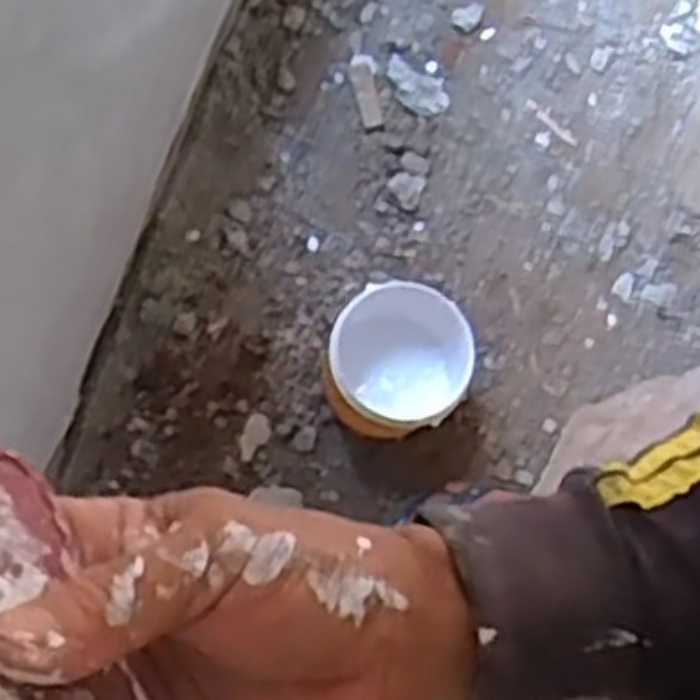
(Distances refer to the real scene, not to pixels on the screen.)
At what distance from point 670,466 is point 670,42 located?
1164 millimetres

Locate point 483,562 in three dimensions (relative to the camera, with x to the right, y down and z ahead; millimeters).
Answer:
(41, 65, 357)

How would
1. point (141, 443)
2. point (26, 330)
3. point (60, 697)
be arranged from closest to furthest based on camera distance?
1. point (60, 697)
2. point (26, 330)
3. point (141, 443)

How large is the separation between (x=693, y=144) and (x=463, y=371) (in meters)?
0.41

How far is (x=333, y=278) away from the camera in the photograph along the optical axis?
1.40 meters

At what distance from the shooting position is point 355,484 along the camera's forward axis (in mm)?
1355

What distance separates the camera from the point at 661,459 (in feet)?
1.30

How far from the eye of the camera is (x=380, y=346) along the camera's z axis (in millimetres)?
1330

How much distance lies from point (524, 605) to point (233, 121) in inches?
44.63

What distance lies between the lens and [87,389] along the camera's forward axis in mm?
1355

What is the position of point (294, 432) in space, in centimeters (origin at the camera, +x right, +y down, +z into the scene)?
(-6.4, 9.6, 135.8)

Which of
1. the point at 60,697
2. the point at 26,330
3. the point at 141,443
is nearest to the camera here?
the point at 60,697

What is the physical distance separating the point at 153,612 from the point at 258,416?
1047mm

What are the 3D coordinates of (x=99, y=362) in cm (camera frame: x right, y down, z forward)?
(-28.5, 1.5, 135.0)

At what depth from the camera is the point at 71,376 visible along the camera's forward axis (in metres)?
1.26

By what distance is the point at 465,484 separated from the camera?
1347 mm

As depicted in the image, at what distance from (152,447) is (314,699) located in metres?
1.02

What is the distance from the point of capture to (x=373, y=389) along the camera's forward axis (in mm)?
1338

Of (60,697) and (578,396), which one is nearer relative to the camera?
(60,697)

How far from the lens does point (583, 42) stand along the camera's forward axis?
1.45 m

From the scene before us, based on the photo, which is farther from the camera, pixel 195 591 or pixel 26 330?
pixel 26 330

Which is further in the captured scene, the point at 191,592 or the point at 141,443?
the point at 141,443

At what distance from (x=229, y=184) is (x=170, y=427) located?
11.84 inches
